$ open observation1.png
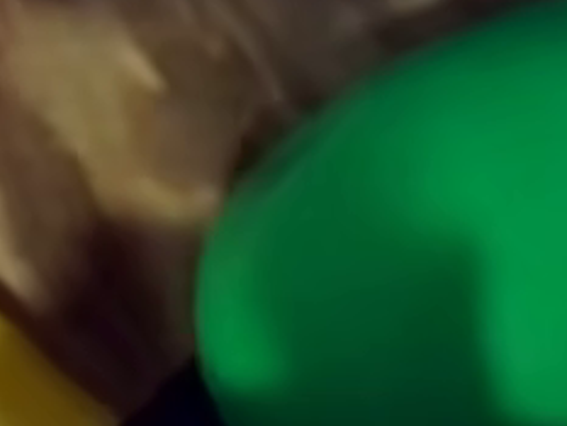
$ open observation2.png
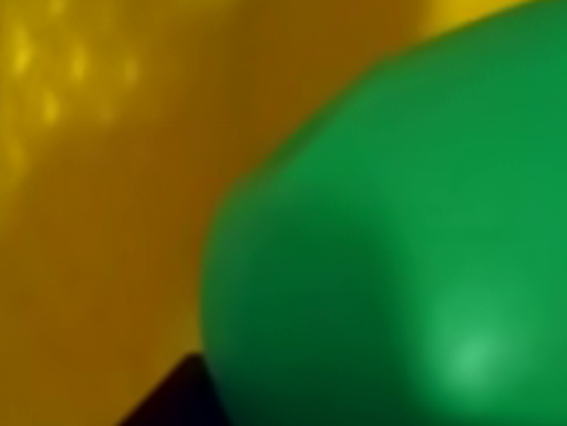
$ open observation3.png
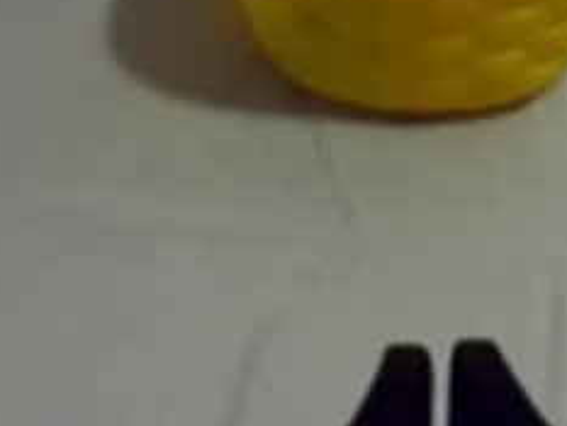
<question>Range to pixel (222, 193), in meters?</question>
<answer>0.371</answer>
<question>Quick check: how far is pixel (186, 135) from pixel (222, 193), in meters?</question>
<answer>0.036</answer>
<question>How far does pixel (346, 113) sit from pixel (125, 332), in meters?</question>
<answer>0.137</answer>
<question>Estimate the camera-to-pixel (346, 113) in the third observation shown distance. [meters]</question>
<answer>0.399</answer>
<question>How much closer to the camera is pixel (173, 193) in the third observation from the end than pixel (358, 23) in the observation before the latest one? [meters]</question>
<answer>0.110</answer>
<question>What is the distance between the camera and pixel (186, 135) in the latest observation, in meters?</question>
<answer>0.392</answer>
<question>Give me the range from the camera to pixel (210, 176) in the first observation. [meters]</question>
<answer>0.183</answer>
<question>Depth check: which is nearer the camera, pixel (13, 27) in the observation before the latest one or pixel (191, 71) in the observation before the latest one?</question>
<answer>pixel (13, 27) in the observation before the latest one</answer>
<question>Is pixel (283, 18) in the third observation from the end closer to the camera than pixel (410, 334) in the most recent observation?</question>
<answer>yes</answer>
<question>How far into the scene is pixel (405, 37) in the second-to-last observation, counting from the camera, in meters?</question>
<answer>0.291</answer>
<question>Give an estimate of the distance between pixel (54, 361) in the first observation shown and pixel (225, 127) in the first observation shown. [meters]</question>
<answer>0.067</answer>
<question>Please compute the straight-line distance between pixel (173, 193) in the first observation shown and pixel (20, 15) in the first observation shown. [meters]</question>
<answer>0.047</answer>
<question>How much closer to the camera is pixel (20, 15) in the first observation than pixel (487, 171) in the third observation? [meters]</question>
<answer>0.197</answer>
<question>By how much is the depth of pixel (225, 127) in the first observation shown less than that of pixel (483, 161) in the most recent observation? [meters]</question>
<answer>0.202</answer>
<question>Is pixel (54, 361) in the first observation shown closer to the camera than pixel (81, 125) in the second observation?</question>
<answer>yes</answer>
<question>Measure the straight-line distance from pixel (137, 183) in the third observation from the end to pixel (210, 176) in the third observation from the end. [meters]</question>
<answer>0.016</answer>
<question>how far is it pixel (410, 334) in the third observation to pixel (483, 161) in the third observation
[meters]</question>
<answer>0.091</answer>
